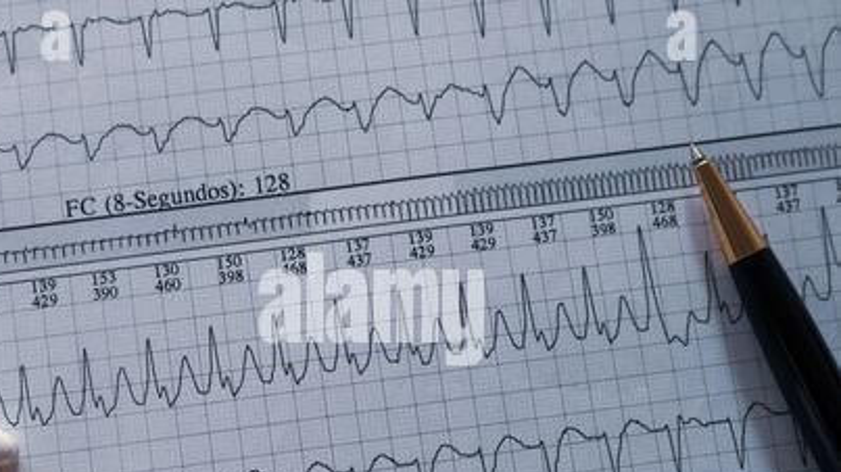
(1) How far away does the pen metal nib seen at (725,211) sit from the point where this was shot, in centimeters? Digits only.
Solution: 29.6
